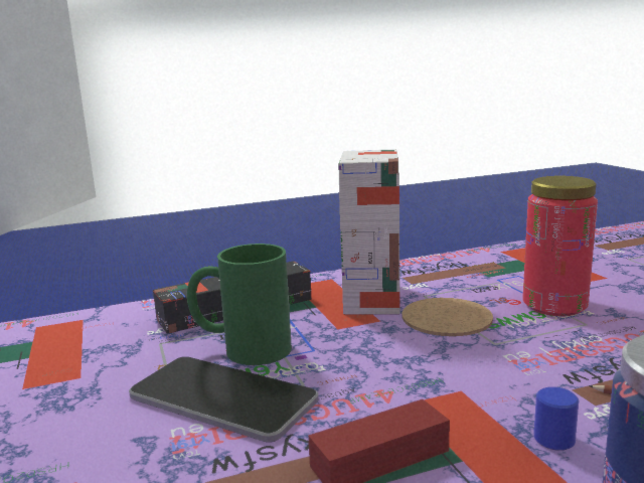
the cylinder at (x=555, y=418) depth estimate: 17.5 in.
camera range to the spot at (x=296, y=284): 29.2 in.
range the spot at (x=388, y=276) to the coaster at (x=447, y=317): 3.1 in.
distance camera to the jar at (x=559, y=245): 25.7 in.
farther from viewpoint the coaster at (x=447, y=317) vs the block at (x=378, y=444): The coaster.
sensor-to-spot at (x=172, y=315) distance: 26.5 in.
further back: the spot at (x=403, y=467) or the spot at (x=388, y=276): The spot at (x=388, y=276).
